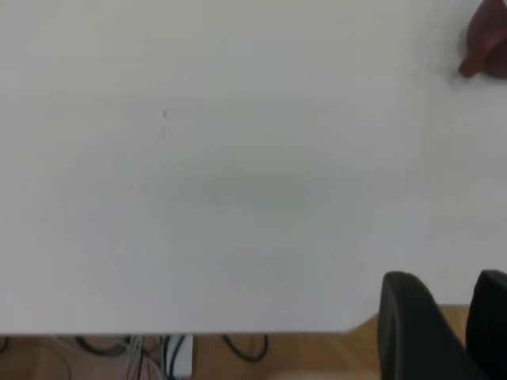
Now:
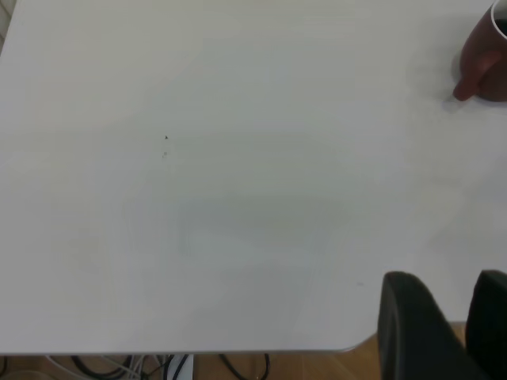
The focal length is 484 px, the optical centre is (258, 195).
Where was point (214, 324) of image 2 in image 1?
[212, 305]
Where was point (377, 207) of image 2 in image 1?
[378, 187]
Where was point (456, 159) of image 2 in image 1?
[460, 138]
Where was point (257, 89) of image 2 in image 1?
[256, 65]
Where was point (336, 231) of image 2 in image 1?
[336, 212]
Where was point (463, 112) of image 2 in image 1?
[468, 89]
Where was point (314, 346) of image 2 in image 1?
[312, 327]
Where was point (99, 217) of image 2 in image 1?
[95, 196]
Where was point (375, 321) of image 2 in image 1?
[374, 302]
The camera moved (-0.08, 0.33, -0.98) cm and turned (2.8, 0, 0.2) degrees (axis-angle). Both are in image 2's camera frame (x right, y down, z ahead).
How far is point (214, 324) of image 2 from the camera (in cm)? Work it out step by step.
Match in image 1: (212, 305)
Lens distortion: small
Corrected for the turn = (212, 305) rotated by (-2.8, 0, -0.2) degrees = (212, 330)
Shift in y = 330 - 324 = 6 px, too small to triangulate
Depth by eye ≈ 46.0 cm
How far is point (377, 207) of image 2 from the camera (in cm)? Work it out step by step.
Match in image 1: (378, 187)
Lens distortion: small
Corrected for the turn = (378, 187) rotated by (-2.8, 0, -0.2) degrees = (378, 210)
Shift in y = 210 - 207 = 3 px, too small to triangulate
Depth by eye ≈ 50.4 cm
